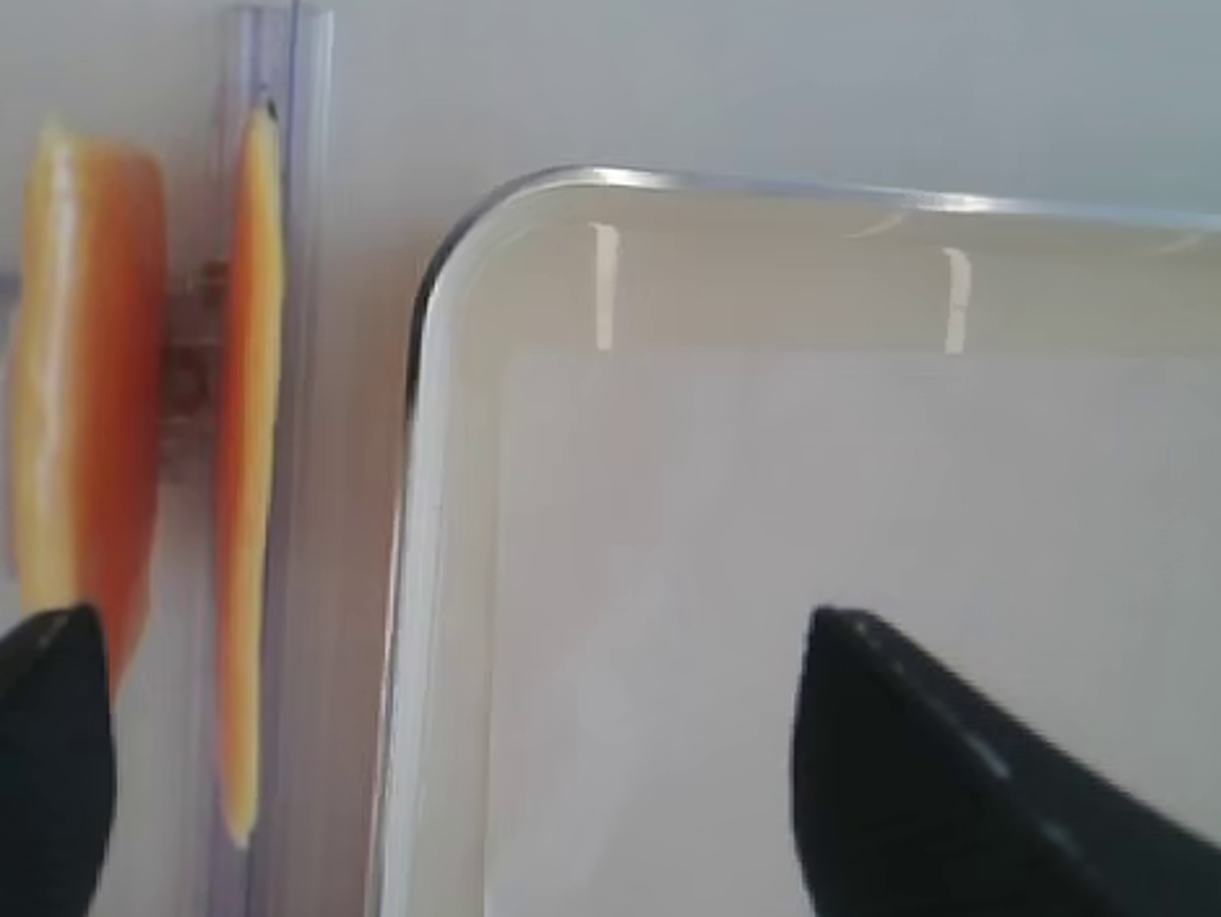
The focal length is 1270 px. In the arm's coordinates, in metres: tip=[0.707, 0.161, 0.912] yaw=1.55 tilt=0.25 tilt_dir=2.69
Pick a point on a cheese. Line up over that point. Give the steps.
Cheese: at (89, 407)
Where the gripper would land: (377, 418)
Gap right in the image ≈ -0.038 m
Gap up in the image ≈ 0.019 m
Image right, in the arm's axes = (cos(yaw), sin(yaw)) = (cos(1.55), sin(1.55)) = (0.021, 1.000)
Image up, in the arm's axes = (-sin(yaw), cos(yaw)) = (-1.000, 0.021)
Move = gap right × image right + gap up × image up = -0.038 × (0.021, 1.000) + 0.019 × (-1.000, 0.021) = (-0.020, -0.038) m
Target = tip + move = (0.707, 0.161) + (-0.020, -0.038) = (0.687, 0.123) m
Length of the move = √((-0.020)² + (-0.038)²) = 0.043 m
Already lined up (within 0.02 m)? 0.043 ≥ 0.02, so no
